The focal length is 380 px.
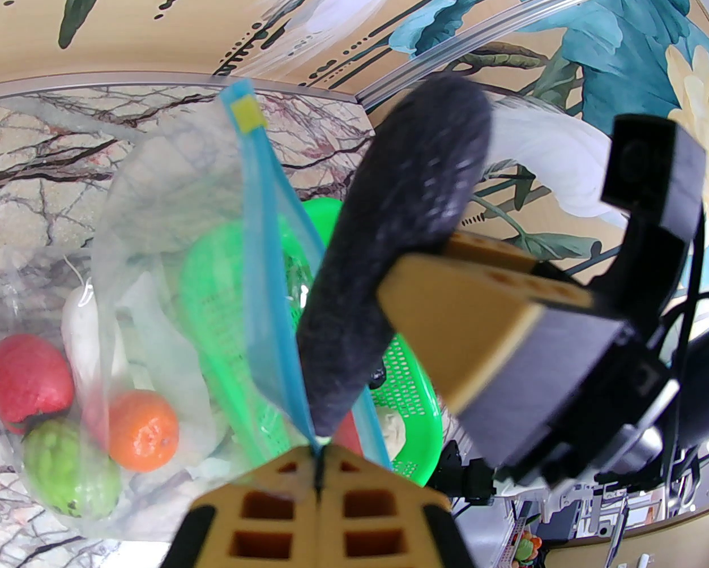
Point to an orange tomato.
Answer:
[141, 428]

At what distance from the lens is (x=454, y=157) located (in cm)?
8.6

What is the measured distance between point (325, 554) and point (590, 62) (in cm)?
83.4

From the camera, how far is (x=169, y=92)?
1.280 feet

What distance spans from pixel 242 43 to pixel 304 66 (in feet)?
0.526

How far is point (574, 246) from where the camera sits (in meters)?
0.673

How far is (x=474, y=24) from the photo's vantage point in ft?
1.960

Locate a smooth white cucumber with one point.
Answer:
(80,329)

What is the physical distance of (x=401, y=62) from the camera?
0.696 m

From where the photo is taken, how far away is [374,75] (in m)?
0.720

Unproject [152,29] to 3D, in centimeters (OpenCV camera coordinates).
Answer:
(-22.6, -29.5, 31.0)

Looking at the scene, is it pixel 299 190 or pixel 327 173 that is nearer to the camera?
pixel 299 190

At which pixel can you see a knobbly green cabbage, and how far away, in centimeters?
(67, 471), 16.8 centimeters

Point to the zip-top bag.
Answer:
[160,234]

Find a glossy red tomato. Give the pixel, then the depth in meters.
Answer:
(28, 374), 0.172 meters

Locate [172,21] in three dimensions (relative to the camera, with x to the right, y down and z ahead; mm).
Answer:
(-203, -304, 315)

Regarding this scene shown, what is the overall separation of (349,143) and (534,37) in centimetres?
46.9

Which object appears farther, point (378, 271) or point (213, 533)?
point (378, 271)

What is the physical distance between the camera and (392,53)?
2.097 feet

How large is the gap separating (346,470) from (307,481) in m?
0.010

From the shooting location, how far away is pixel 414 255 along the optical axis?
0.098 m
